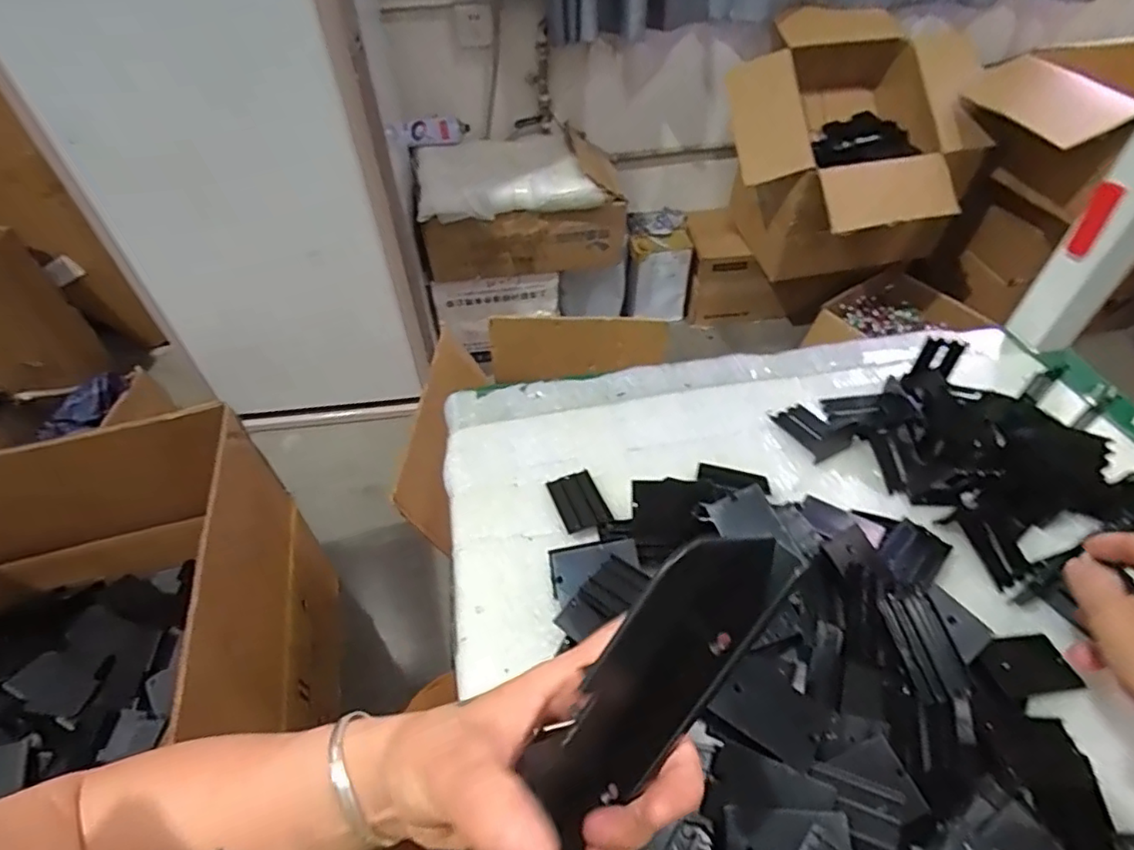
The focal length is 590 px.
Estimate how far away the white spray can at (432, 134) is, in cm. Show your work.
Opposite edges: (385, 134), (469, 128)
Real span ≈ 21.6 cm
Span in pixels = sqrt((469 - 385)^2 + (134 - 128)^2) = 84 px
Depth = focal length * real span / span in pixels = 590 * 21.6 / 84 = 151.7 cm
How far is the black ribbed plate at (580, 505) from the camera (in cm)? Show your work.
Opposite edges: (573, 473), (599, 529)
Real span ≈ 4.7 cm
Span in pixels = sqrt((599 - 573)^2 + (529 - 473)^2) = 62 px
Depth = focal length * real span / span in pixels = 590 * 4.7 / 62 = 44.7 cm
